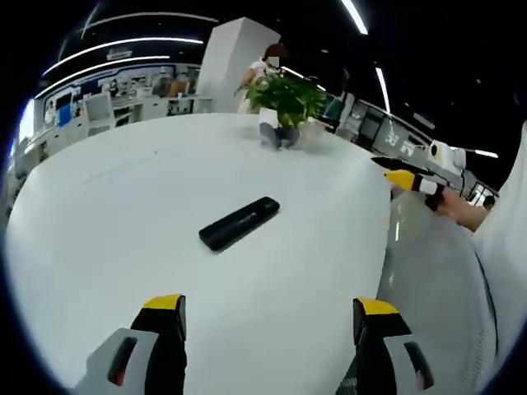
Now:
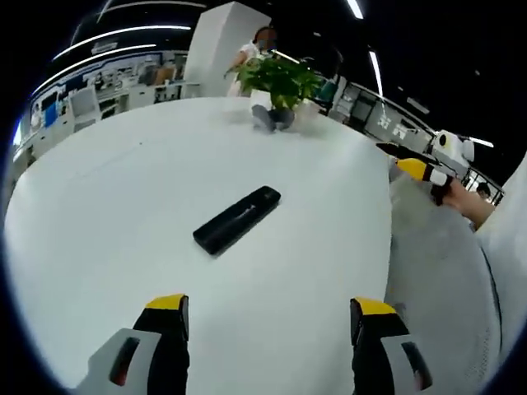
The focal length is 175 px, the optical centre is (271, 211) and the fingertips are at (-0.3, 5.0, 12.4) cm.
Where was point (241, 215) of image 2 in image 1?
[242, 220]
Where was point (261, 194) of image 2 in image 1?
[262, 204]
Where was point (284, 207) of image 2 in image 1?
[284, 216]
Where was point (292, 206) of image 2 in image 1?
[292, 215]
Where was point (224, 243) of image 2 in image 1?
[224, 244]
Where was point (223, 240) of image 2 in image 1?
[224, 241]
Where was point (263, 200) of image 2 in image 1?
[263, 209]
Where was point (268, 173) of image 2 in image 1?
[271, 186]
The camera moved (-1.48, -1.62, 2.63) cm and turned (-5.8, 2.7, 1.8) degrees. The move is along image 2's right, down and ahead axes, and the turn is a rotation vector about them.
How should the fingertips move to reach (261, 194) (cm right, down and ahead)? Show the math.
Match in image 1: (262, 204)
Lens distortion: small
Corrected for the turn = (262, 204) rotated by (5.8, -2.7, -1.8) degrees = (253, 186)
Disparity in x = 253 - 261 = -8 px, too small to triangulate
Depth by eye ≈ 27.3 cm
Right of the camera = (x - centre x) * depth / focal length = (261 - 271) * 27.3 / 175 = -1.6 cm
Down from the camera = (y - centre y) * depth / focal length = (194 - 211) * 27.3 / 175 = -2.7 cm
From the fingertips = (right, down, depth) - fingertips = (-1.6, -2.7, 27.3) - (-0.3, 5.0, 12.4) = (-1.3, -7.7, 14.9) cm
If I closed now, would that point be between the fingertips? no
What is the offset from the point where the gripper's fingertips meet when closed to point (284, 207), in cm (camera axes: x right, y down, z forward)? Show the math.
Match in image 1: (284, 216)
Lens distortion: small
Corrected for the turn = (284, 216) rotated by (5.8, -2.7, -1.8) degrees = (276, 198)
Disparity in y = 198 - 207 = -9 px, too small to triangulate
Depth by eye ≈ 28.4 cm
Right of the camera ≈ 2.0 cm
Down from the camera ≈ -0.5 cm
From the fingertips = (right, down, depth) - fingertips = (2.0, -0.5, 28.4) - (-0.3, 5.0, 12.4) = (2.3, -5.5, 16.0) cm
If I closed now, would that point be between the fingertips? no
